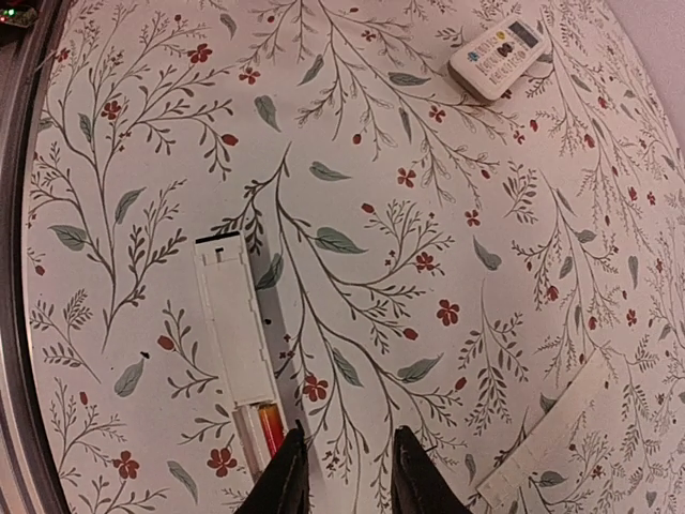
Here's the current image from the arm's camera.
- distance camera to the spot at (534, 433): 22.0 cm.
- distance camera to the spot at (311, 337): 20.8 cm.
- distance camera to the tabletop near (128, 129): 21.0 cm.
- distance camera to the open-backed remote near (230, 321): 17.9 cm.
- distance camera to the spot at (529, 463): 21.6 cm.
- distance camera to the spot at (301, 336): 20.7 cm.
